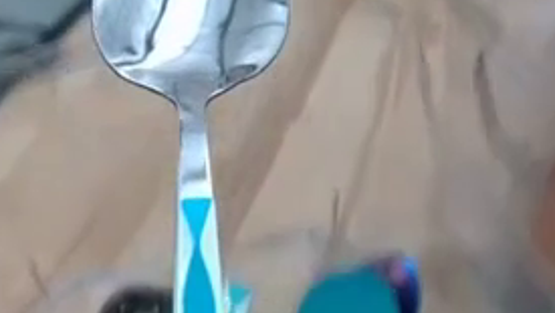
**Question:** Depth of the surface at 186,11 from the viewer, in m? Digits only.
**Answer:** 0.154

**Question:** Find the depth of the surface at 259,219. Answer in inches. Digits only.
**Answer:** 12.3

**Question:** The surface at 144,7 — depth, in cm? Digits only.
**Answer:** 15.3

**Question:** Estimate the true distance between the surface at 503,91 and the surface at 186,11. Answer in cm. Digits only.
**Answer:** 26.2

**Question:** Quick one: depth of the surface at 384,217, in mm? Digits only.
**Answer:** 310

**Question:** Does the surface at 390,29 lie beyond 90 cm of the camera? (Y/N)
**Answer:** N.

